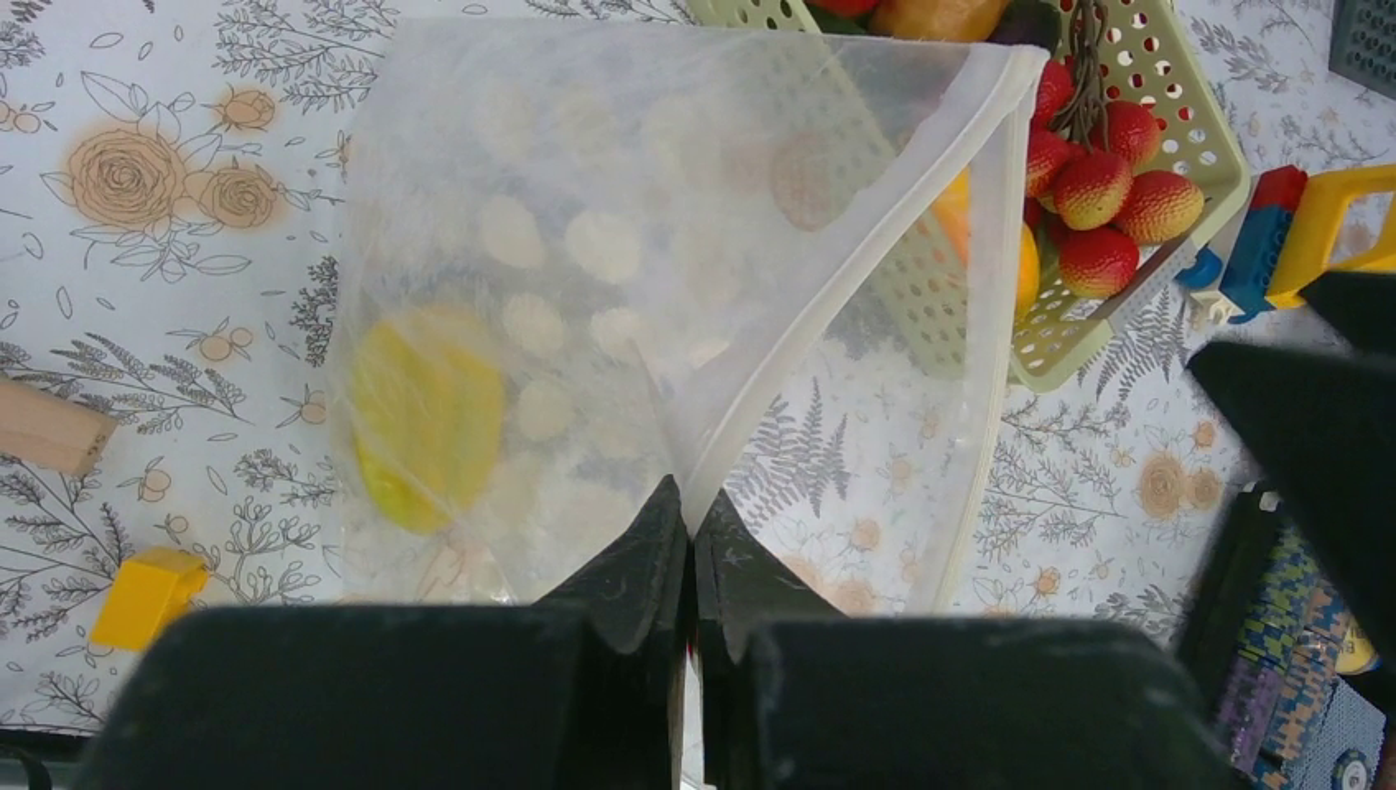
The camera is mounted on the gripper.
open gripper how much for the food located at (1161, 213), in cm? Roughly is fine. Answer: 4cm, roughly.
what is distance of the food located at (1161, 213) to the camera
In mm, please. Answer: Looks like 356mm.
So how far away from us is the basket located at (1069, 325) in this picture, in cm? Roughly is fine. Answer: Roughly 38cm.
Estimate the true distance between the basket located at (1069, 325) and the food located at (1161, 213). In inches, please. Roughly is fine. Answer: The distance is about 3in.
